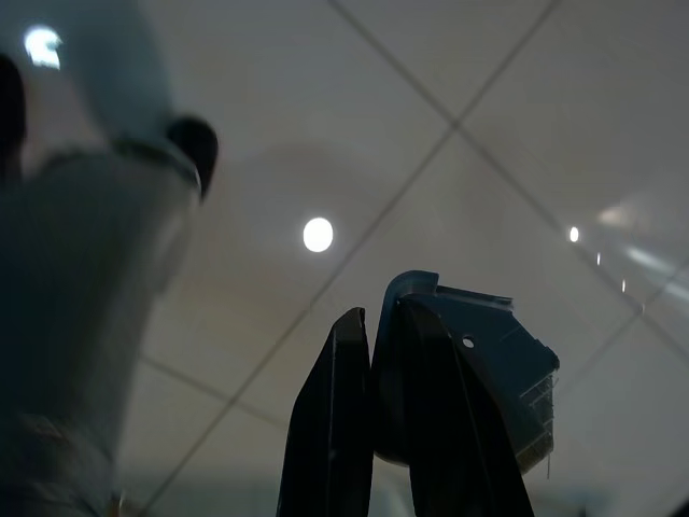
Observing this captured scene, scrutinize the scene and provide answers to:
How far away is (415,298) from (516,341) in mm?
30

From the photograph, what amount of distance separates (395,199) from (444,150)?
0.356 feet

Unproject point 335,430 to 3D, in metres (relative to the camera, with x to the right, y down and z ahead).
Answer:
(-0.002, 0.030, 0.071)

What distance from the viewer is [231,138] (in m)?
0.603

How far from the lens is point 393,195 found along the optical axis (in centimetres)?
68.7

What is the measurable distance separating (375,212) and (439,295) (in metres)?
0.572

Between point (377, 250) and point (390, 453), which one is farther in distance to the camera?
point (377, 250)

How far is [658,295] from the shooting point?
894 millimetres

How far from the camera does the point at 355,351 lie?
3.40 inches

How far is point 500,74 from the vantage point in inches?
26.40

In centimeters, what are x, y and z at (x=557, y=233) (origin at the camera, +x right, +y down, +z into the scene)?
(38.6, -3.2, 79.1)

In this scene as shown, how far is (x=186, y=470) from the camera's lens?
30.07 inches

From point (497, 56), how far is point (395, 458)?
2.296 ft

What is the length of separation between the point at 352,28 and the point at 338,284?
381mm

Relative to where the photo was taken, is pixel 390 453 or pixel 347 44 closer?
pixel 390 453

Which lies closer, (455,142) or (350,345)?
(350,345)

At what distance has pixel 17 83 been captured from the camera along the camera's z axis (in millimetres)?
532

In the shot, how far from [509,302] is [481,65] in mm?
630

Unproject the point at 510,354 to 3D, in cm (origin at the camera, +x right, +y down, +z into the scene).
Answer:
(4.3, 2.7, 11.2)

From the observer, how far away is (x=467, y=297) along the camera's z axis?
12.4cm

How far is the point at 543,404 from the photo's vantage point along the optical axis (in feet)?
0.339
